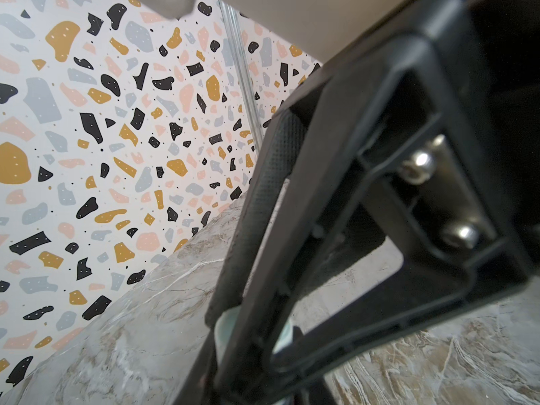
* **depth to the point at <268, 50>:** 70.1 cm
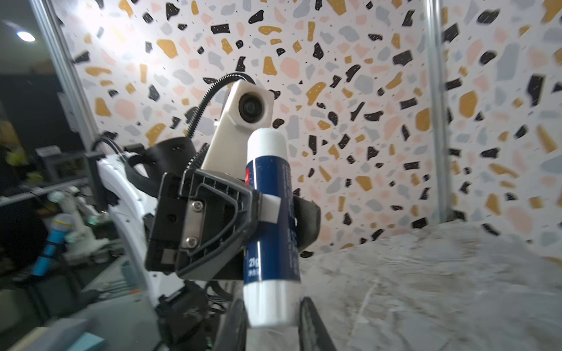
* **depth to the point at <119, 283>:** 78.3 cm
